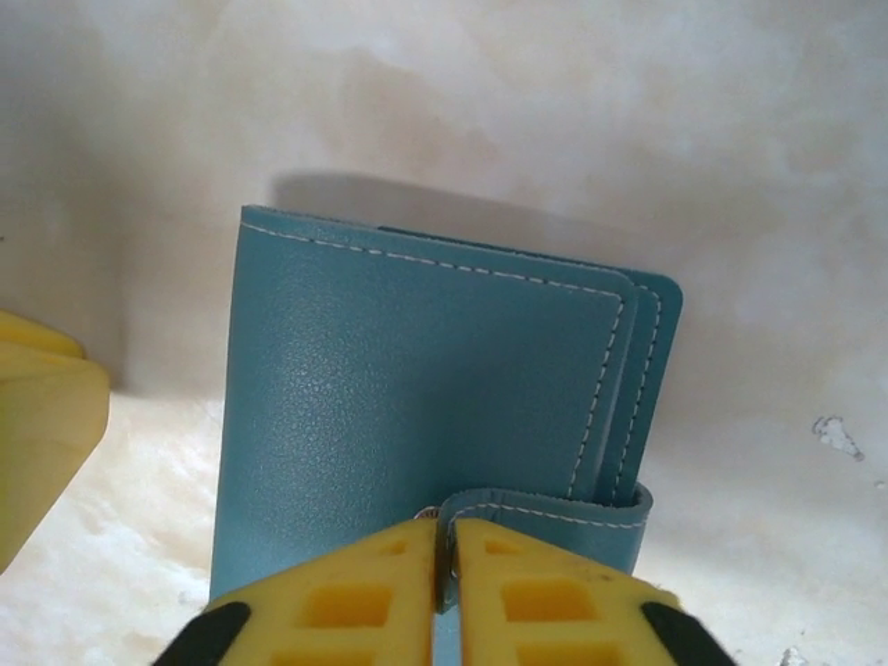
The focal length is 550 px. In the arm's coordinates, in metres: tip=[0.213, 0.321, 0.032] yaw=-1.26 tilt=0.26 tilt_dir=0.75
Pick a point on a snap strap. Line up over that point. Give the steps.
Snap strap: pixel (555, 516)
Where the gripper would land: (452, 519)
Error right in the image ≈ 0.020 m
Error up in the image ≈ 0.002 m
Image right, in the arm's axes = (cos(yaw), sin(yaw)) = (cos(-1.26), sin(-1.26)) = (0.306, -0.952)
Image up, in the arm's axes = (-sin(yaw), cos(yaw)) = (0.952, 0.306)
Move = error right × image right + error up × image up = 0.020 × (0.306, -0.952) + 0.002 × (0.952, 0.306) = (0.008, -0.018) m
Target = tip + move = (0.213, 0.321) + (0.008, -0.018) = (0.221, 0.303) m
Distance to move = √(0.008² + (-0.018)²) = 0.01970 m
Already lined up (within 0.02 m)? 0.01970 < 0.02, so yes
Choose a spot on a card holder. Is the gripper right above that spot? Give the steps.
Card holder: pixel (416, 389)
Where the gripper would land: (452, 519)
Error right in the image ≈ -0.005 m
Error up in the image ≈ 0.026 m
Image right, in the arm's axes = (cos(yaw), sin(yaw)) = (cos(-1.26), sin(-1.26)) = (0.306, -0.952)
Image up, in the arm's axes = (-sin(yaw), cos(yaw)) = (0.952, 0.306)
Move = error right × image right + error up × image up = -0.005 × (0.306, -0.952) + 0.026 × (0.952, 0.306) = (0.023, 0.013) m
Target = tip + move = (0.213, 0.321) + (0.023, 0.013) = (0.236, 0.334) m
Distance to move = √(0.023² + 0.013²) = 0.026 m
Lined up (within 0.02 m)? 0.026 ≥ 0.02, so no
